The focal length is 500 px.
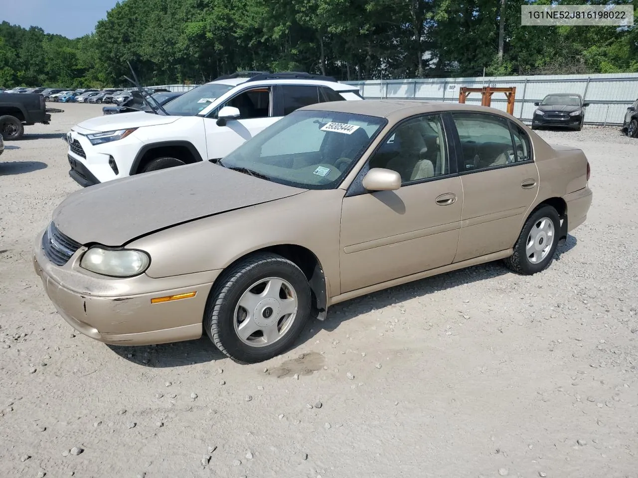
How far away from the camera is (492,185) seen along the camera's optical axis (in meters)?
4.32

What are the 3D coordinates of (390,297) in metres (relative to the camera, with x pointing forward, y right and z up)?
(4.48, 0.63, -0.52)

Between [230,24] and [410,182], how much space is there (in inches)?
2249

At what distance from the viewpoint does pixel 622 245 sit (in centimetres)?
595

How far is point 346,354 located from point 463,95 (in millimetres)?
20698

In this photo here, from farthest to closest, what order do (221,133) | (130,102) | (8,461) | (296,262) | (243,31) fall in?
(243,31) → (130,102) → (221,133) → (296,262) → (8,461)

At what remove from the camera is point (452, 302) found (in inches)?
173

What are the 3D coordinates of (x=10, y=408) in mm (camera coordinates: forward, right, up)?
(2902, -1777, -976)

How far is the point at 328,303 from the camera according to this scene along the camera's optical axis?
12.0 ft

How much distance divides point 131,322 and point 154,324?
130 millimetres

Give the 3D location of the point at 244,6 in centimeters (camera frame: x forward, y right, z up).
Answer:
(5569, -819, 2578)

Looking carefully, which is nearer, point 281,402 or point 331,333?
point 281,402

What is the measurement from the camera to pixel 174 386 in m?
3.16

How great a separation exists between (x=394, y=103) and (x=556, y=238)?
7.37 feet

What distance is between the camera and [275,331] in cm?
343

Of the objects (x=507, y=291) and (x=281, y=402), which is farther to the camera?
(x=507, y=291)

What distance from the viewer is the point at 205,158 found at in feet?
23.8

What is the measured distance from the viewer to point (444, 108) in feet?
13.9

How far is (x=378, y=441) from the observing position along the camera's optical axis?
271cm

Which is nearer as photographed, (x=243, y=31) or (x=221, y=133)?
(x=221, y=133)

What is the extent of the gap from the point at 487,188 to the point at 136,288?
2933 mm

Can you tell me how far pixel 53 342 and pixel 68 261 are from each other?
2.85 ft

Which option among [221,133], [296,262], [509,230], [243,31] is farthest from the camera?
[243,31]
